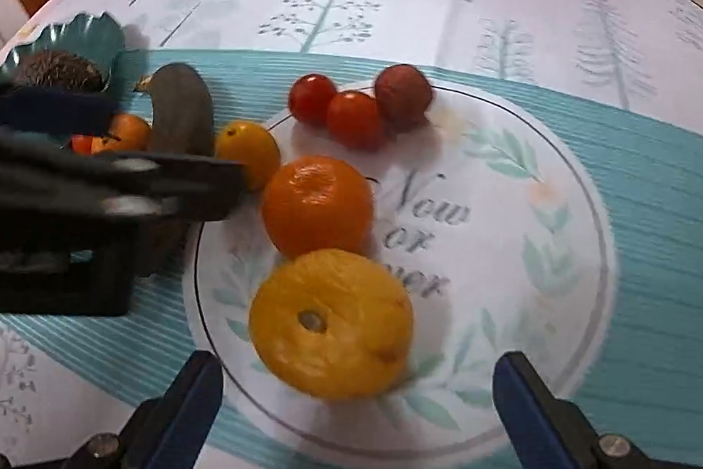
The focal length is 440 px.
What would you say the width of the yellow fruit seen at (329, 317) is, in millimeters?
53 mm
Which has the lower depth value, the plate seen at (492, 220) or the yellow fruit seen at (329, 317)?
The yellow fruit
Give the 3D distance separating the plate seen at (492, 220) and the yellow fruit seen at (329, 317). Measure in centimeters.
9.9 cm
